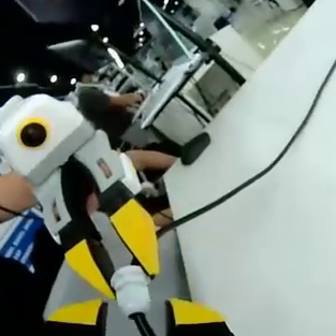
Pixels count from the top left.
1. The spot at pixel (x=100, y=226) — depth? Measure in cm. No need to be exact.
37
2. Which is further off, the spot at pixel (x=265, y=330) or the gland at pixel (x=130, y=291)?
spot at pixel (x=265, y=330)
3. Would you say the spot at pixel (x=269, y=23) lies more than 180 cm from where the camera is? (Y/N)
Y.
